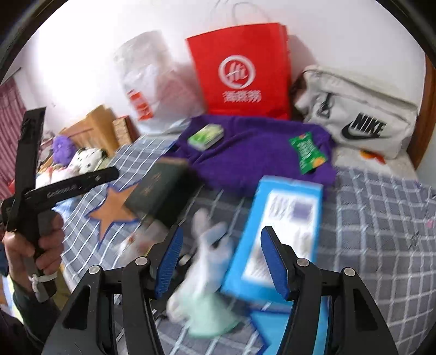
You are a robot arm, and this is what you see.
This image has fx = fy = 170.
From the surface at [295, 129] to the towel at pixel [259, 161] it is 13.2 cm.
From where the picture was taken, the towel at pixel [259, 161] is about 33.2 cm away.
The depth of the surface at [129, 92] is 37.7 cm.
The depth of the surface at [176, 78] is 39.5 cm.
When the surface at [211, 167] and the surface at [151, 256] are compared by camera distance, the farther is the surface at [211, 167].
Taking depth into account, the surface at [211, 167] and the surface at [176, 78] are 29.9 cm apart.
